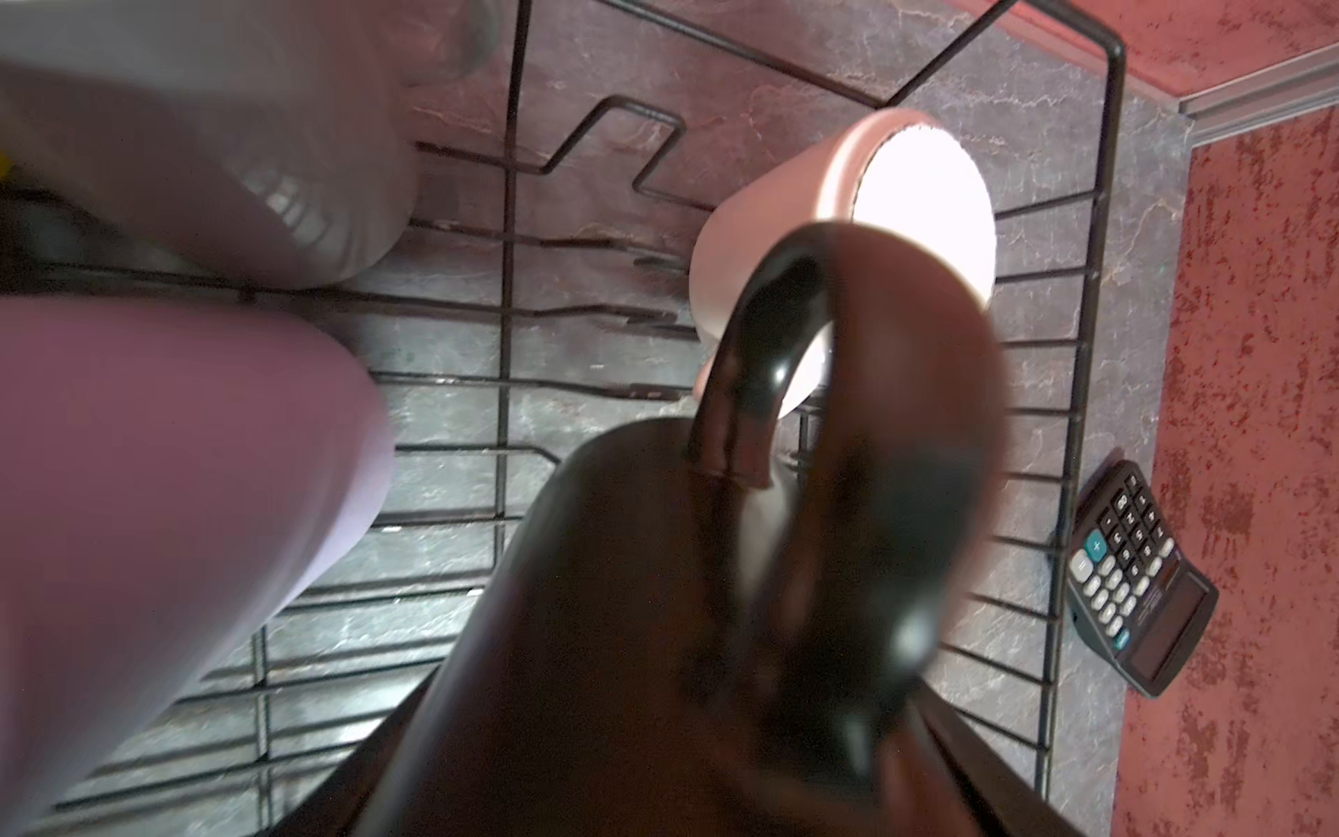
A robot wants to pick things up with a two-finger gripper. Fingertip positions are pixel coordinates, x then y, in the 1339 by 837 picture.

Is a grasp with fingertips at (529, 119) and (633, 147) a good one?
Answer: No

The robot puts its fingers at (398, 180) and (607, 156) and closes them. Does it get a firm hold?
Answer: No

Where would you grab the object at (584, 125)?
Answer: [[564, 73], [602, 191]]

